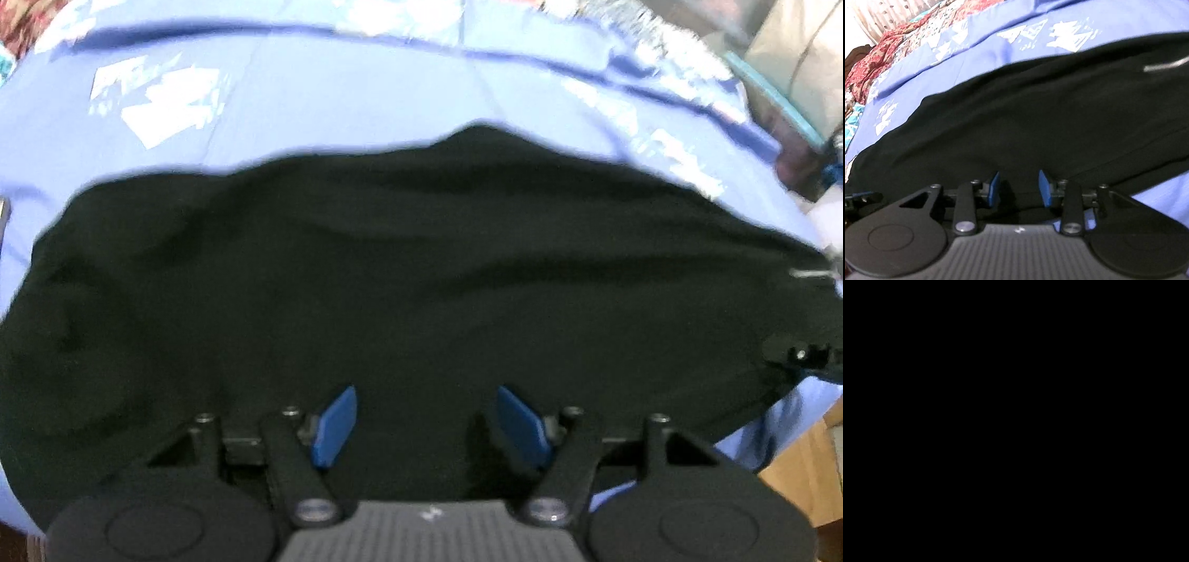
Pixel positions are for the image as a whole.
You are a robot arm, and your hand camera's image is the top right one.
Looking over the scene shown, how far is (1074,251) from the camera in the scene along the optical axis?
0.149ft

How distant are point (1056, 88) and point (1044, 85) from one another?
0.043 ft

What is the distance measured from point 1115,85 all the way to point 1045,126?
0.074 metres

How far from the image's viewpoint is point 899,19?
1.072m

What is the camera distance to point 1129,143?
0.392 ft

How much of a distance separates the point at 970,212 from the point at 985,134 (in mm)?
109

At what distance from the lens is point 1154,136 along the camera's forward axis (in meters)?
0.112

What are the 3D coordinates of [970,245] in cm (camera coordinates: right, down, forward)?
(-1.4, 3.3, 4.9)

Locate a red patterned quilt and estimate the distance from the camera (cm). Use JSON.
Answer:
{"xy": [889, 48], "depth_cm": 79.4}

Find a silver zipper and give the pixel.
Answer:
[1179, 61]

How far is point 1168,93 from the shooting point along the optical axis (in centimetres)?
11.7

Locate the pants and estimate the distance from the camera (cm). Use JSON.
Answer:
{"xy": [1047, 121], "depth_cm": 15.2}

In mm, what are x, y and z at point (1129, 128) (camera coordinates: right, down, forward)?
(89, -8, 123)

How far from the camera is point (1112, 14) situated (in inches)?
9.39

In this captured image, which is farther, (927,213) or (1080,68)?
(1080,68)

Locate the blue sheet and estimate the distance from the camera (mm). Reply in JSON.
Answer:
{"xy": [999, 38], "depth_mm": 339}

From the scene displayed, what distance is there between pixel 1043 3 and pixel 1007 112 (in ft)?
1.430

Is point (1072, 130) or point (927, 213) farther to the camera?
point (1072, 130)

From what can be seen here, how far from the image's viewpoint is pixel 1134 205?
0.066m

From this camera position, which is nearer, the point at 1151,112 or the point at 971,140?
the point at 1151,112

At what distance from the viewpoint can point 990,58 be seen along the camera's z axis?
0.305 metres
